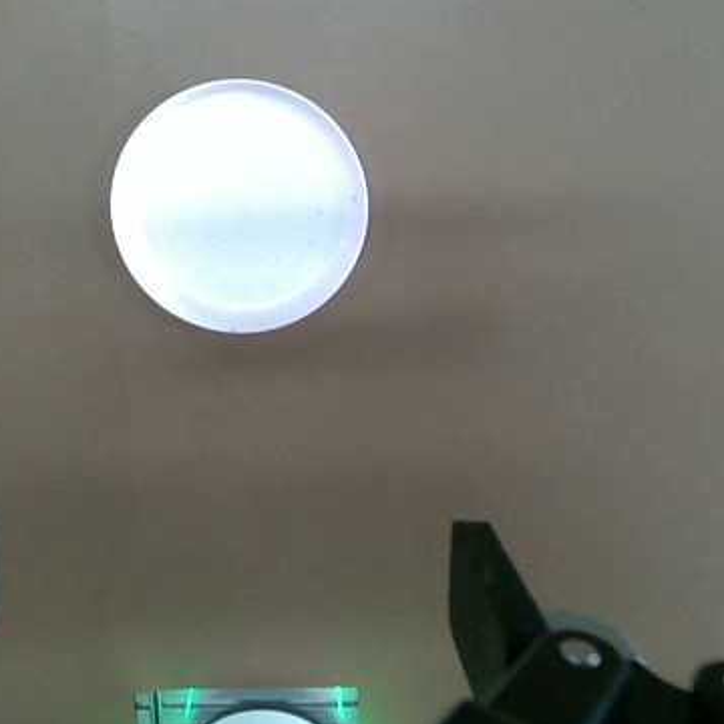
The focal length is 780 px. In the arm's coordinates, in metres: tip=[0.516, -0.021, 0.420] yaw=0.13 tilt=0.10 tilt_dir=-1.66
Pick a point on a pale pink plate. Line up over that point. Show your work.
Pale pink plate: at (240, 204)
Where the gripper would land: (271, 216)
Offset right in the image ≈ -0.023 m
Offset up in the image ≈ 0.010 m
Image right, in the arm's axes = (cos(yaw), sin(yaw)) = (cos(0.13), sin(0.13)) = (0.992, 0.130)
Image up, in the arm's axes = (-sin(yaw), cos(yaw)) = (-0.130, 0.992)
Move = offset right · image right + offset up · image up = -0.023 · (0.992, 0.130) + 0.010 · (-0.130, 0.992) = (-0.024, 0.007) m
Goal = tip + move = (0.516, -0.021) + (-0.024, 0.007) = (0.492, -0.014) m
Length of the move = √((-0.024)² + 0.007²) = 0.025 m
Lined up to begin with (within 0.02 m)? 0.025 ≥ 0.02, so no
